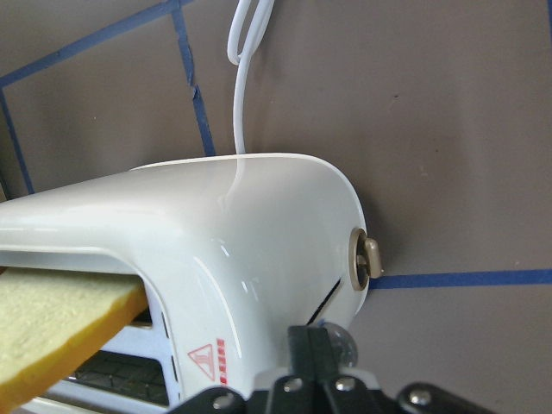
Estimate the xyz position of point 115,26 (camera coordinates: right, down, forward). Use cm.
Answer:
(-13.5, -15.0, 33.2)

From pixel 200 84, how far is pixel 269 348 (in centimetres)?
22.2

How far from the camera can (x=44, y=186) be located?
42.6 cm

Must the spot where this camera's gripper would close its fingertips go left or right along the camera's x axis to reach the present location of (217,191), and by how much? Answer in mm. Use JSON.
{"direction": "left", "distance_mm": 40}

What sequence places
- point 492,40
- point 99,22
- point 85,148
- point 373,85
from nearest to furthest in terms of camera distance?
point 492,40 < point 373,85 < point 99,22 < point 85,148

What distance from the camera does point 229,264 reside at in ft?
0.511

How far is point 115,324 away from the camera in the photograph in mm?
174

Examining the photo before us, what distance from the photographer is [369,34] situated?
0.252 metres

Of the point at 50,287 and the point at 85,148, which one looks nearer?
the point at 50,287

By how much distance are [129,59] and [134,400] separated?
26.3cm

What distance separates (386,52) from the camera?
0.250 m

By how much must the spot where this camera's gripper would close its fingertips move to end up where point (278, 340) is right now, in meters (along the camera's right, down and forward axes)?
(-0.012, -0.004, 0.000)

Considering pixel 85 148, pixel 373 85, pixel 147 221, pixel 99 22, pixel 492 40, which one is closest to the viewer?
pixel 147 221

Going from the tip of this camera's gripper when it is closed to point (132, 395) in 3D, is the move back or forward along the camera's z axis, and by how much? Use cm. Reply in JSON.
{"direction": "forward", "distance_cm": 3.9}

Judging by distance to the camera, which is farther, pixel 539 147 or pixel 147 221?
pixel 539 147

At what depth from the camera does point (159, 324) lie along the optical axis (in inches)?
6.83

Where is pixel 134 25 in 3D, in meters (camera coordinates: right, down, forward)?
(-0.115, -0.147, 0.323)

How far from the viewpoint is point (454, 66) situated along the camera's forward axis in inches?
9.33

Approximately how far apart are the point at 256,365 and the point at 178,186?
0.092 metres

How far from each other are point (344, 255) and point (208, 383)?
0.333 feet

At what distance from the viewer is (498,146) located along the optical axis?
0.782 feet

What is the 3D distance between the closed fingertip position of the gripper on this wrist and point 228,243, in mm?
53

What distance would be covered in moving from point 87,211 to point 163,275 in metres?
0.050

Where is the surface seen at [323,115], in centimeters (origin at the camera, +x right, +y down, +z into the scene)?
(3.2, -6.3, 27.6)

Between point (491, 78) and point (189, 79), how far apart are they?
8.30 inches

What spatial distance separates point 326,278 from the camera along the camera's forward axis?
0.662 feet
